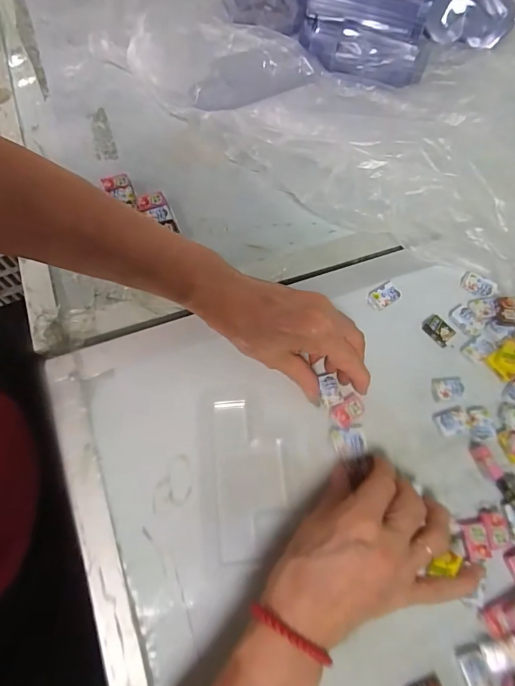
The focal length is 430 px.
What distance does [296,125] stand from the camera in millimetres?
422

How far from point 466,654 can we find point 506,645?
2.7 centimetres

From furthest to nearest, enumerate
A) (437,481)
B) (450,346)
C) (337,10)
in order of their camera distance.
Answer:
(337,10) → (450,346) → (437,481)

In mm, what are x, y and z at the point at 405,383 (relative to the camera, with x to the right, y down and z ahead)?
(124, 34, 361)

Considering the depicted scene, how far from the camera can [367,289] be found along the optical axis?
39.0cm

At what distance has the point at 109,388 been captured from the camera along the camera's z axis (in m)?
0.35

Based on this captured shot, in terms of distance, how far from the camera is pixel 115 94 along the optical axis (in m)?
0.47

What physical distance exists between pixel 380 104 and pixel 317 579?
0.43m

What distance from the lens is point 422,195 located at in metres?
0.39

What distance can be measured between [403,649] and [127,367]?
11.46 inches

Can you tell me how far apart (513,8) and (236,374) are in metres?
0.50

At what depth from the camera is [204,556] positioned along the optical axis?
31.1cm

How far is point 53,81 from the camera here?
478 mm

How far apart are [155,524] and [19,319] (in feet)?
1.10

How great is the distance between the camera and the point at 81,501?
0.32 m

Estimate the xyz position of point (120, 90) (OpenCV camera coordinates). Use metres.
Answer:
(-0.150, -0.278, 0.472)

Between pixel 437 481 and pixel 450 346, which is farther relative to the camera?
pixel 450 346

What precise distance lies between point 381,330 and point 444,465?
120mm

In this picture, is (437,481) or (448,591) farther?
(437,481)

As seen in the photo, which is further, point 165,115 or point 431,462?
point 165,115

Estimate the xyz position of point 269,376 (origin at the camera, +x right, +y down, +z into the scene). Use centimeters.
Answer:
(1.0, 2.7, 35.7)

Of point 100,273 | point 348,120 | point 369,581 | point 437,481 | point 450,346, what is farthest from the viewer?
point 348,120

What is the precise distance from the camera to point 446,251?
0.40 m
